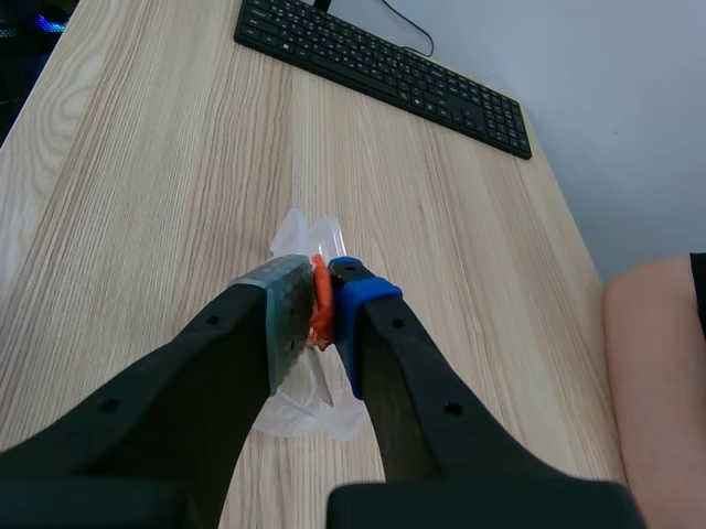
Is the surface at (549, 29) at less than 32 cm from the camera?
nope
depth of the surface at (205, 79)
No need to be exact. Tell me briefly.
The range from the camera to the surface at (205, 79) is 40 cm.
Quick one: depth of the surface at (671, 133)? No need to be exact. Tell me briefly.
Along the camera's viewing axis, the surface at (671, 133) is 61 cm out.
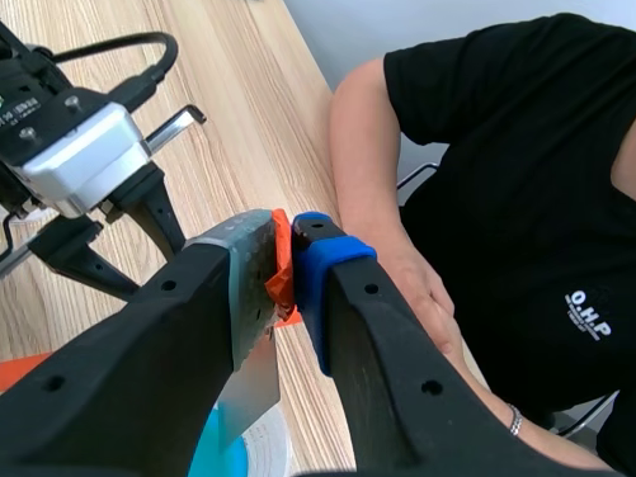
Is the surface at (343, 440) at less than 30 cm from the camera?
nope
depth of the surface at (411, 132)
No need to be exact. Tell me briefly.
The range from the camera to the surface at (411, 132) is 63 cm.
Quick one: depth of the surface at (537, 420)? No need to be exact. Tell me briefly.
Along the camera's viewing axis, the surface at (537, 420) is 67 cm out.
